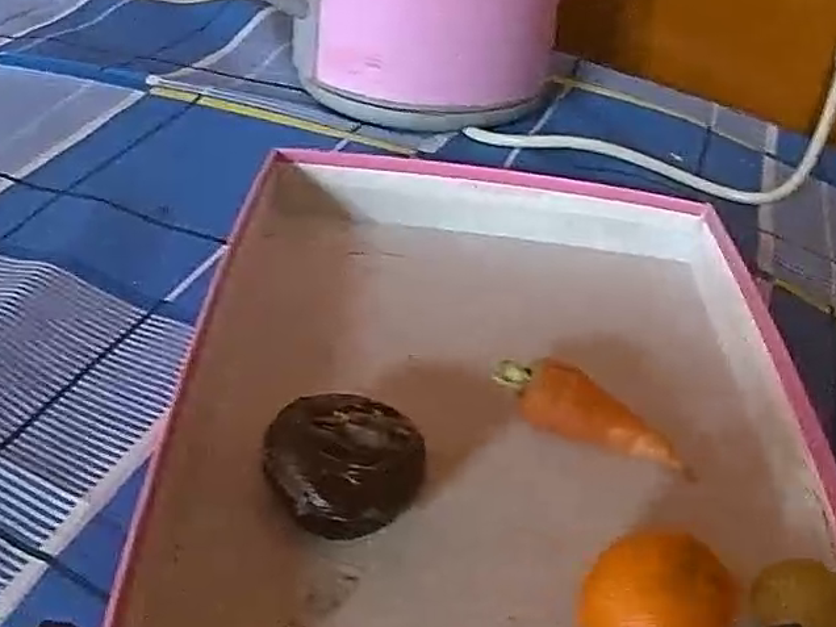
For the dark round fruit at (341, 444) to get to the small yellowish fruit at (797, 593), it must be dragged across the image to the right.
Left/right direction to push the pink-rimmed tray at (213, 317) to the dark round fruit at (341, 444): right.
Sliding the carrot over to the small yellowish fruit at (797, 593) would move it in the image in this vertical direction: down.
